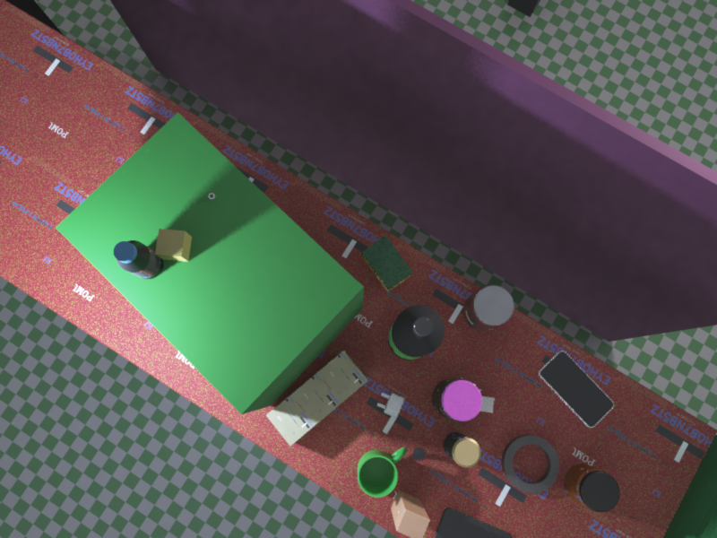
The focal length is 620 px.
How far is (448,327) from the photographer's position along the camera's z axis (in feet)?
4.311

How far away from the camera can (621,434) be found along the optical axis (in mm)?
1275

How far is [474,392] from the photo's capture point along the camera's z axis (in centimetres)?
114.6

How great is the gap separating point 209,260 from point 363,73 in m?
0.648

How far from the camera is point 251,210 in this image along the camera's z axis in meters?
1.026

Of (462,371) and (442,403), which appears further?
(462,371)

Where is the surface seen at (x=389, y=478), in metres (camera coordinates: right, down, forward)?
(0.062, 0.421, 1.257)

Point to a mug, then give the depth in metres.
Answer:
(378, 472), 1.259 metres

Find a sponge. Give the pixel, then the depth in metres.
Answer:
(386, 264), 1.299 metres

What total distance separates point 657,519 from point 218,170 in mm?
1083

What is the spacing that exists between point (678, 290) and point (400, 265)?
71.7 cm

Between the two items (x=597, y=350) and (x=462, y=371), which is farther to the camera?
(x=597, y=350)

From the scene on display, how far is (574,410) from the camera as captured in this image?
4.185 feet

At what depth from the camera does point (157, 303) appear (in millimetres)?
999

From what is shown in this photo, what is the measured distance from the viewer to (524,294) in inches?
89.18

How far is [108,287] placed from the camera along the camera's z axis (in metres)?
1.330

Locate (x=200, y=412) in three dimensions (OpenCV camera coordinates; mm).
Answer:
(-556, 502, 2194)

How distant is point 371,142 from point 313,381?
82.3 centimetres

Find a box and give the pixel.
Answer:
[410,516]
